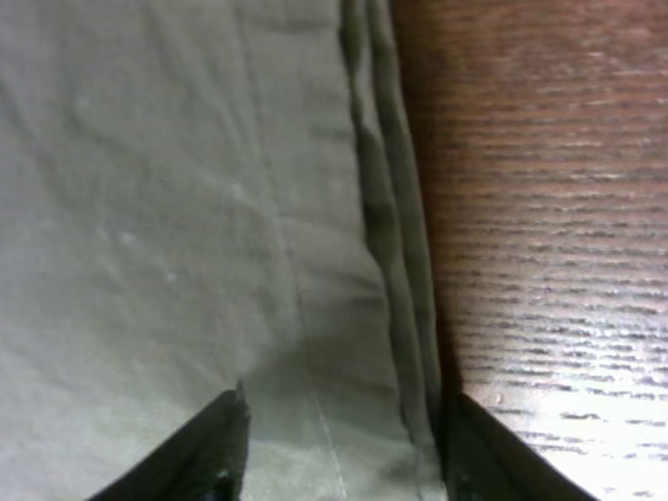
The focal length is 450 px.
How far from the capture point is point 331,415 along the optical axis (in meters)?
0.10

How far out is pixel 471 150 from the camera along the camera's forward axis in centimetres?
8.1

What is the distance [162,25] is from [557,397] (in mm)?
107

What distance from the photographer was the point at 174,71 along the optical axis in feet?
0.28

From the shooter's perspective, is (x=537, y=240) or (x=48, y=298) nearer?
(x=537, y=240)

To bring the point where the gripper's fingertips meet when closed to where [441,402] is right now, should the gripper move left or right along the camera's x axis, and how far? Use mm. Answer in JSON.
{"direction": "right", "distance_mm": 21}

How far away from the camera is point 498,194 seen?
82mm

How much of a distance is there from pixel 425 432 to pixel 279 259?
0.158 feet

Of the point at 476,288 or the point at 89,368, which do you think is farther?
the point at 89,368

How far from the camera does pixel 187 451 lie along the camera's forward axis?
0.07 m

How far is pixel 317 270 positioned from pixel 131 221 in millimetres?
42

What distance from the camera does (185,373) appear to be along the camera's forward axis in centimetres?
10.6

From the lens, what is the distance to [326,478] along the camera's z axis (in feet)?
0.35

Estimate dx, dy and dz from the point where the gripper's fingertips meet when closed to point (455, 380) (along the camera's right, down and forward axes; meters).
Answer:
(0.024, -0.007, 0.000)

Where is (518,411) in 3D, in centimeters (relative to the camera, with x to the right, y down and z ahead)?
(3.9, 3.4, 9.5)

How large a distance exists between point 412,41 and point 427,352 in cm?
5.9

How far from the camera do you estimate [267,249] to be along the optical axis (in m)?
0.09

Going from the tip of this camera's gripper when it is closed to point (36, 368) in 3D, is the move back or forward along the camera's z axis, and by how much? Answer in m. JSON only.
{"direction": "forward", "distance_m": 0.021}

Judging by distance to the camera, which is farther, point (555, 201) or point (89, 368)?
point (89, 368)

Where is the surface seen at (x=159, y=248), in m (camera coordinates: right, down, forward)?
(-0.038, 0.000, 0.098)

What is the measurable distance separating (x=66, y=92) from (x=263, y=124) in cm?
4.2

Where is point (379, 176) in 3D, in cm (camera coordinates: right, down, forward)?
(0.8, -1.4, 8.3)

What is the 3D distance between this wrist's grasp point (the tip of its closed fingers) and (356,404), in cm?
0.4

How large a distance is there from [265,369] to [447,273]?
0.149ft

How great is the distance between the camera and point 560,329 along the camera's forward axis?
87 mm
